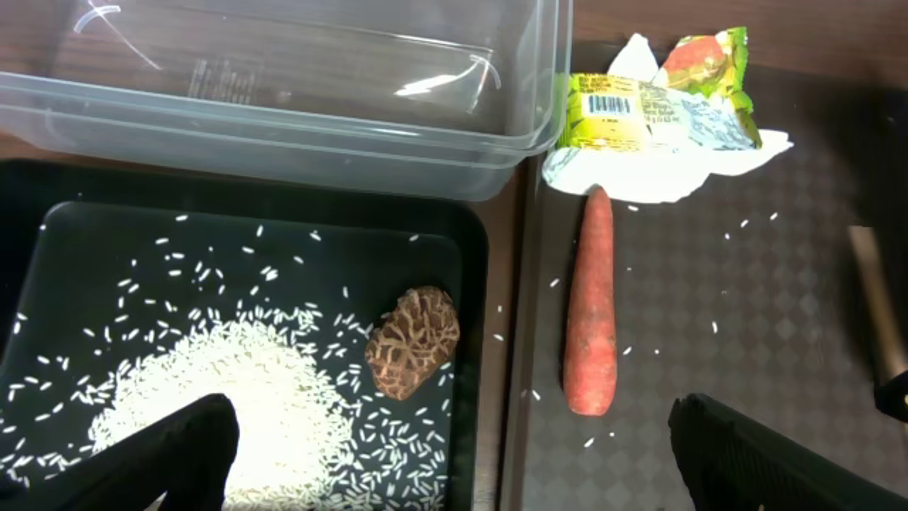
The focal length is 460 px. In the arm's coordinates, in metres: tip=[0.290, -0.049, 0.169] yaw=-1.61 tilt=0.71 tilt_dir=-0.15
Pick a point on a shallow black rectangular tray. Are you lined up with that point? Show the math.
Shallow black rectangular tray: pixel (39, 185)
Spot straight below the gripper: (424, 388)
Gap right in the picture ≈ -0.217 m
Gap up in the picture ≈ 0.107 m
Picture right, in the arm's axes = (cos(yaw), sin(yaw)) = (cos(-1.61), sin(-1.61)) = (-0.039, -0.999)
Picture up, in the arm's axes = (-sin(yaw), cos(yaw)) = (0.999, -0.039)
Move = gap right * picture right + gap up * picture up = -0.217 * (-0.039, -0.999) + 0.107 * (0.999, -0.039) = (0.115, 0.213) m
Target = tip + move = (0.290, -0.049) + (0.115, 0.213) = (0.405, 0.164) m
Distance to move = sqrt(0.115^2 + 0.213^2) = 0.242 m
Lined up (within 0.02 m)? 0.242 >= 0.02, so no
